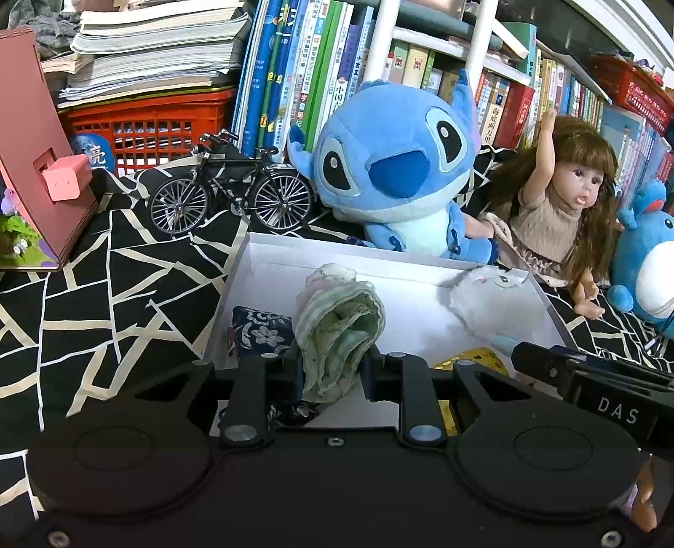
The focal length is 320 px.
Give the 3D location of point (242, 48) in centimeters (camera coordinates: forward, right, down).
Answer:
(26.2, -9.7, -22.9)

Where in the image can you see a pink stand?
(38, 160)

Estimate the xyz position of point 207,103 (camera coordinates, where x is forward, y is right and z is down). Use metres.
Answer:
(0.263, -0.126, -0.161)

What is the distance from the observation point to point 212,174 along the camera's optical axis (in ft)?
0.977

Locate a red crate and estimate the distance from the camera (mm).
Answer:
(148,122), 275 mm

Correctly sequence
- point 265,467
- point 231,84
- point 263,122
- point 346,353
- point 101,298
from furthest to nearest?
point 263,122
point 231,84
point 101,298
point 346,353
point 265,467

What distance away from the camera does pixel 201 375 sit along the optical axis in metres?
0.081

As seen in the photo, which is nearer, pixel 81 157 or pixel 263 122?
pixel 81 157

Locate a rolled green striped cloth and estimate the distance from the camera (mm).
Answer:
[341,325], 121 mm

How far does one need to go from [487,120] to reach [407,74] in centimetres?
13.1

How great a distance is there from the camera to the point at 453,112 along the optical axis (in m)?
0.241

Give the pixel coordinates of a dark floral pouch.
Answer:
(261, 332)

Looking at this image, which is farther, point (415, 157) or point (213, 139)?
point (213, 139)

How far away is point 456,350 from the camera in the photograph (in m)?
0.241

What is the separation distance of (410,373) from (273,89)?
0.314 meters

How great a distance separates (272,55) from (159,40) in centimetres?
12.2

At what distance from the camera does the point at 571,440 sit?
44 millimetres

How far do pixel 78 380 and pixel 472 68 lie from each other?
0.467 m

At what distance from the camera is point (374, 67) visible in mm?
284

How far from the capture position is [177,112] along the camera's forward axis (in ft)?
0.883

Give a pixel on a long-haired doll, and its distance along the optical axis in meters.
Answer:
(565,202), 0.301 meters

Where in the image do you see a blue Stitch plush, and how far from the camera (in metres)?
(391, 169), 0.231 metres

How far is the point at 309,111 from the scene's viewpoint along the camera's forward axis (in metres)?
0.322
